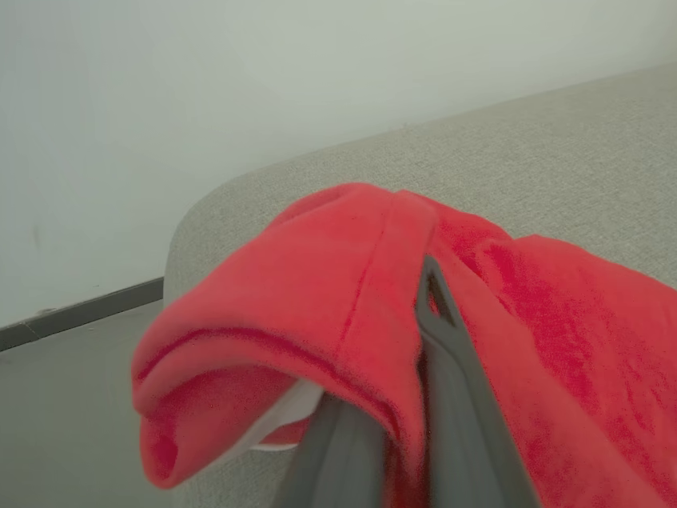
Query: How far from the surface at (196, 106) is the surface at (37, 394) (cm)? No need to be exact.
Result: 51 cm
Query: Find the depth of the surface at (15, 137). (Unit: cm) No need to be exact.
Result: 54 cm
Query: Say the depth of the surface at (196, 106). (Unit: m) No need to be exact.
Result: 0.58 m
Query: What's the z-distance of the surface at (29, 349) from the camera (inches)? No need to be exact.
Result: 29 in
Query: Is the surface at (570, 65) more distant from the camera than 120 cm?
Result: no
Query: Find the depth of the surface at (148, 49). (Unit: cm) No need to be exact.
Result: 52 cm
